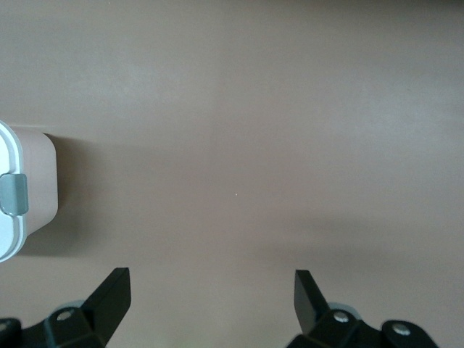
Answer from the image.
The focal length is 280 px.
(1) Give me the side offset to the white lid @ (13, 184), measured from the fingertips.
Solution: 31.4 cm to the left
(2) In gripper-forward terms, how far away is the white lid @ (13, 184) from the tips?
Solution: approximately 25.5 cm
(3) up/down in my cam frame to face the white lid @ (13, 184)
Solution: up
